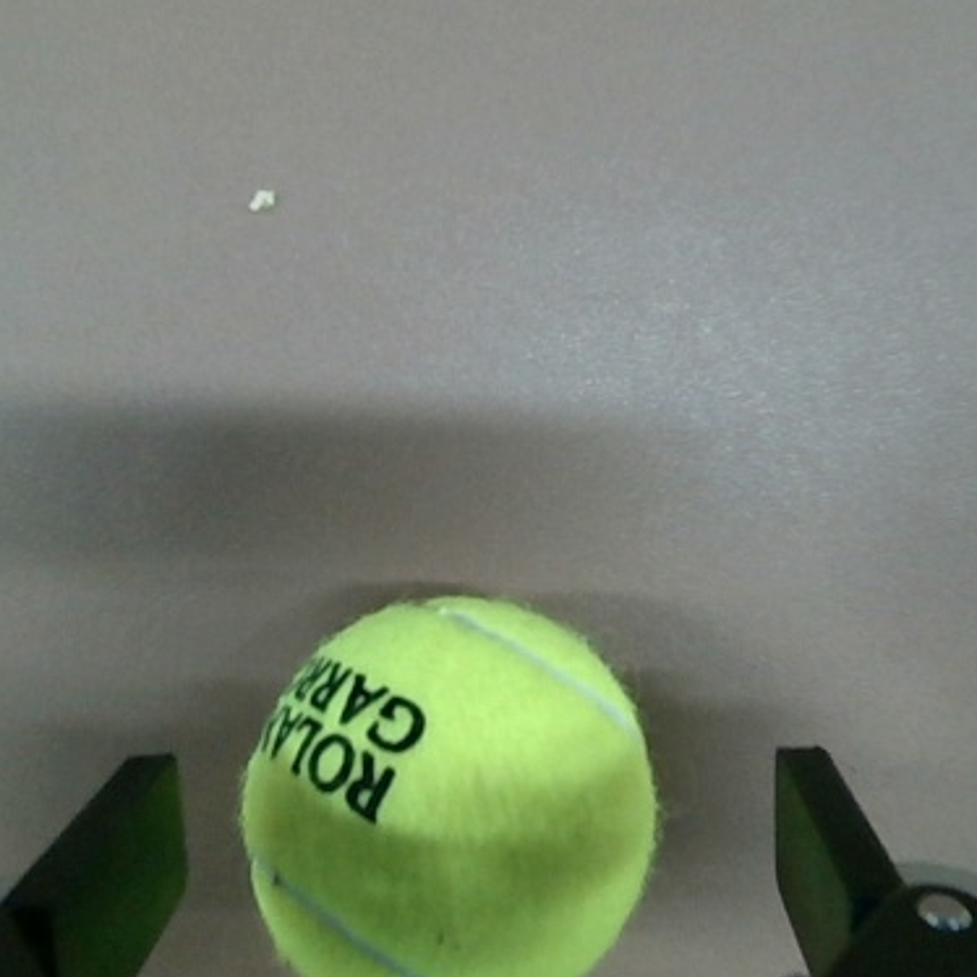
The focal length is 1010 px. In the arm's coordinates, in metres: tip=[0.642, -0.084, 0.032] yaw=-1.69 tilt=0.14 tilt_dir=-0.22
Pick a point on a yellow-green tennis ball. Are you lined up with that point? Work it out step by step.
Yellow-green tennis ball: pixel (450, 813)
Where the gripper would land: (480, 777)
Error right in the picture ≈ -0.003 m
Error up in the picture ≈ 0.004 m
Picture right, in the arm's axes = (cos(yaw), sin(yaw)) = (cos(-1.69), sin(-1.69)) = (-0.119, -0.993)
Picture up, in the arm's axes = (-sin(yaw), cos(yaw)) = (0.993, -0.119)
Move = error right * picture right + error up * picture up = -0.003 * (-0.119, -0.993) + 0.004 * (0.993, -0.119) = (0.004, 0.003) m
Goal = tip + move = (0.642, -0.084) + (0.004, 0.003) = (0.646, -0.081) m
Length of the move = sqrt(0.004^2 + 0.003^2) = 0.005 m
Lined up (within 0.02 m)? 0.005 < 0.02, so yes
